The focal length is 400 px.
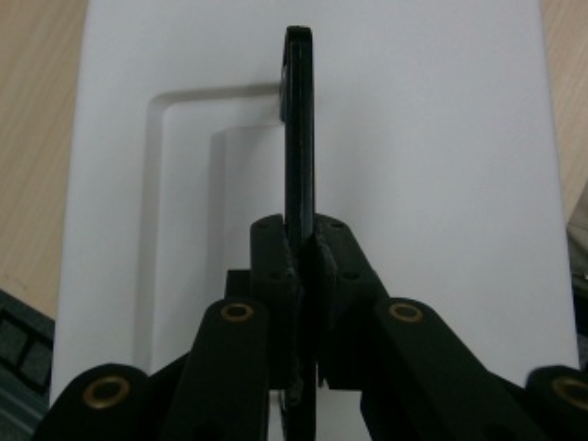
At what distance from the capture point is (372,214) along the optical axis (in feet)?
0.47

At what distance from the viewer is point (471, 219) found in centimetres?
13.6

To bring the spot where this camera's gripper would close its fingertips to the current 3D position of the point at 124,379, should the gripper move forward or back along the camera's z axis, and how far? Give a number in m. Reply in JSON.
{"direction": "back", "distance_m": 0.057}

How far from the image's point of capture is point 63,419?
4.9cm

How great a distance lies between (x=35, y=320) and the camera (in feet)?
3.44

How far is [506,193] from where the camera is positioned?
137 millimetres

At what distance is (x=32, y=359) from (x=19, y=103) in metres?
1.03

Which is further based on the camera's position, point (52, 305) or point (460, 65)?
point (52, 305)

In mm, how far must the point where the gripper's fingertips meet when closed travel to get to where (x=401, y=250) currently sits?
46

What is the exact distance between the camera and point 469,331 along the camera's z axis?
0.14 metres

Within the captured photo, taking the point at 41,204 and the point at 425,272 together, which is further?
the point at 41,204

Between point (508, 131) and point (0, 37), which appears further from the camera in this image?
point (0, 37)

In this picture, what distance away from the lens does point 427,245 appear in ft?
0.46

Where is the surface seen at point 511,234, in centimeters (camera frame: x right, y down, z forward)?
(7.1, 0.5, 13.6)

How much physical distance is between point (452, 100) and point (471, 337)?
0.08m

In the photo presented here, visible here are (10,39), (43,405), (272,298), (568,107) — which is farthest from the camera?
(43,405)

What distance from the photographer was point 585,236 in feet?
1.03

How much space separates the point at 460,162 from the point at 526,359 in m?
0.07

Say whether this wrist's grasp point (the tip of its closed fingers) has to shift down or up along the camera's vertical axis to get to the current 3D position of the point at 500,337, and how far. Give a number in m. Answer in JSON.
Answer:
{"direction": "down", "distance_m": 0.031}

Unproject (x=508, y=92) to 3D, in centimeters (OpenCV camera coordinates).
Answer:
(7.1, -4.3, 13.9)

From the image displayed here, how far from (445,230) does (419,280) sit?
0.02 m

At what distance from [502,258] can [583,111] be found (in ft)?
0.59

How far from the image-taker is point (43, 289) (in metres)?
0.27

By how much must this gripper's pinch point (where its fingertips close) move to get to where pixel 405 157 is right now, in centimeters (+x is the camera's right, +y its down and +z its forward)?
(3.8, -2.9, 2.7)

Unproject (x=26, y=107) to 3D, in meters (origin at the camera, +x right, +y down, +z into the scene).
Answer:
(-0.197, -0.083, 0.277)

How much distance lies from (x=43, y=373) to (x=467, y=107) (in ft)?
4.08

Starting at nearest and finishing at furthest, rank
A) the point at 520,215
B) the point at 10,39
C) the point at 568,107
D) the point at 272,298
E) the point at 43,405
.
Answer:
the point at 272,298
the point at 520,215
the point at 568,107
the point at 10,39
the point at 43,405
